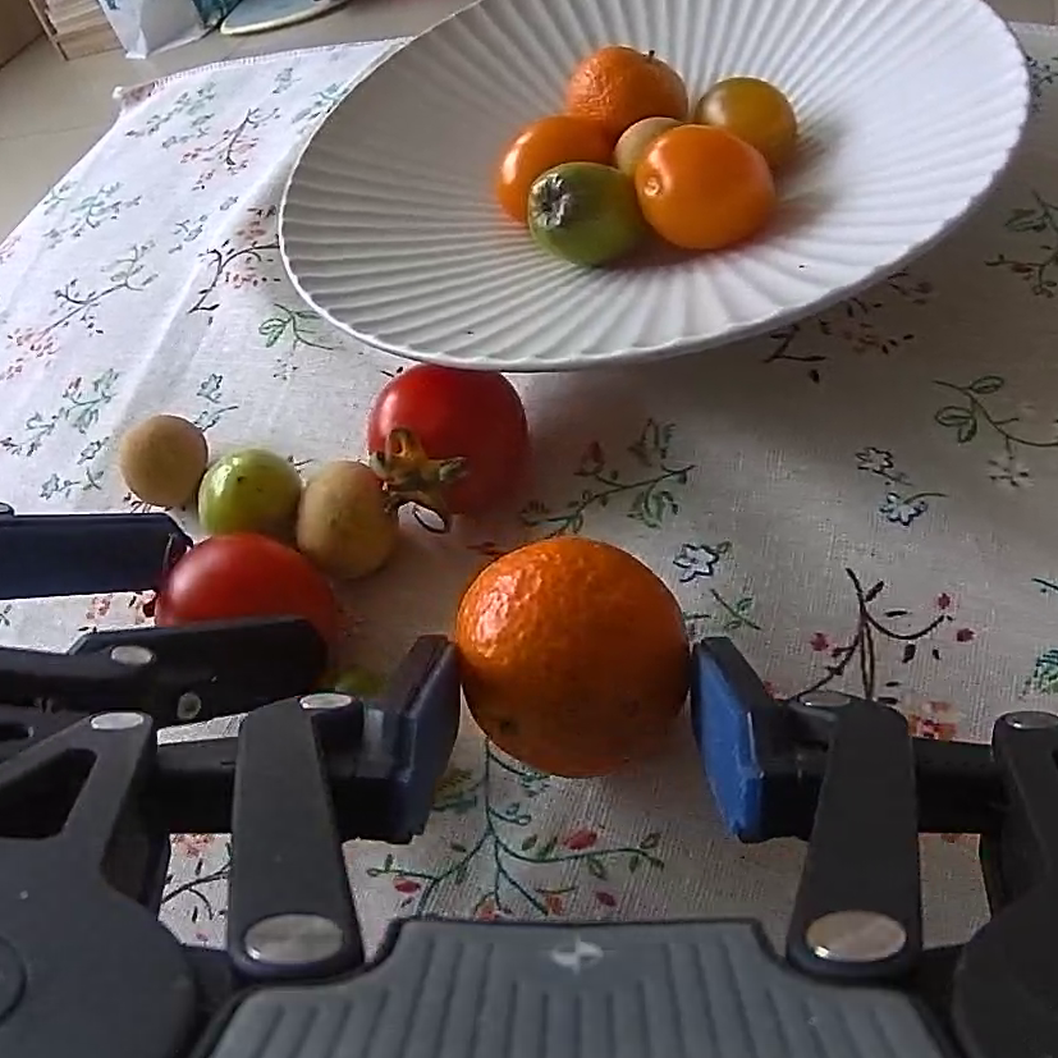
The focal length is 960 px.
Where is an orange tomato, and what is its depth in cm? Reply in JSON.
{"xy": [705, 184], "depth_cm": 22.7}
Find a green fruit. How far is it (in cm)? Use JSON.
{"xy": [584, 207], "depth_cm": 23.5}
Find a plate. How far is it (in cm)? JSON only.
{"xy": [903, 81], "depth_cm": 24.5}
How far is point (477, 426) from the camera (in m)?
0.207
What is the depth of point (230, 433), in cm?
26.7
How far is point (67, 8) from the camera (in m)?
1.499
